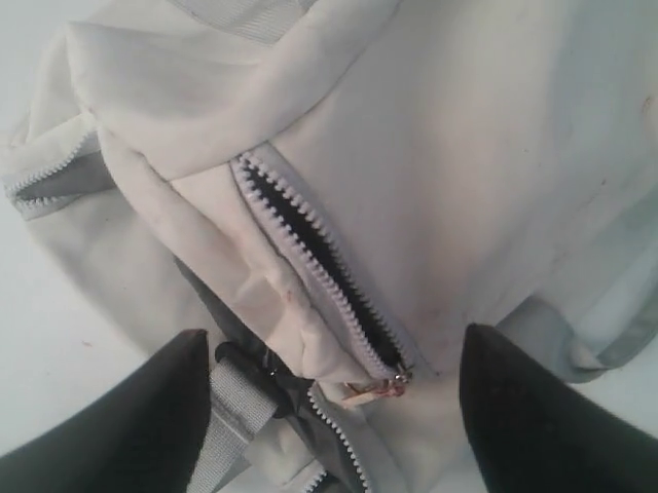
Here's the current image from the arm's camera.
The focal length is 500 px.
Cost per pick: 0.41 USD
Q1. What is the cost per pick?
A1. 0.41 USD

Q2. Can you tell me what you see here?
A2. I see a crumpled pale fabric item with an open zipper, grey straps and a dark buckle lying on a light surface, with the dark tips of my gripper at the bottom.

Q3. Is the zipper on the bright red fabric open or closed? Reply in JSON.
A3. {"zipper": "open", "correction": "the fabric is whitish or pale grey, not bright red"}

Q4. In three-dimensional space, how far apart are the surface at [88, 426] and the surface at [156, 31]?
A4. 23.6 centimeters

Q5. How distant is the surface at [469, 90] from the strap at [240, 394]?
A5. 17.5 centimeters

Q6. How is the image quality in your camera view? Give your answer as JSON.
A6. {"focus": "somewhat soft", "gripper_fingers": "dark and blurry", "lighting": "bright enough to see the scene clearly"}

Q7. Work out how far the surface at [433, 460] is from the surface at [308, 467].
A7. 6.9 centimeters

